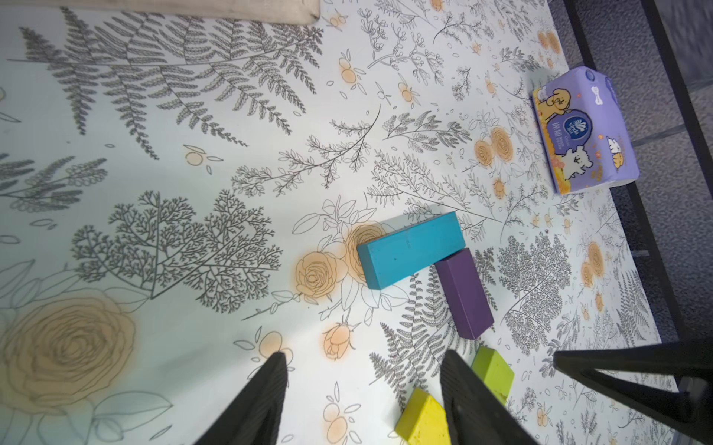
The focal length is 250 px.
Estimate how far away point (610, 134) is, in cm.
28.6
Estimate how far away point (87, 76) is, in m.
0.118
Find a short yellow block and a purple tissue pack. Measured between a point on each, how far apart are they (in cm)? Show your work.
Short yellow block: pixel (422, 427), depth: about 15.4 cm
Purple tissue pack: pixel (583, 127), depth: about 29.3 cm
Difference in the image plane: about 31.6 cm
Depth difference = 29.3 - 15.4 = 13.9 cm
Distance = sqrt(difference in the image plane^2 + depth difference^2) = sqrt(31.6^2 + 13.9^2) = 34.5 cm
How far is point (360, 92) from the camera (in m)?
0.198
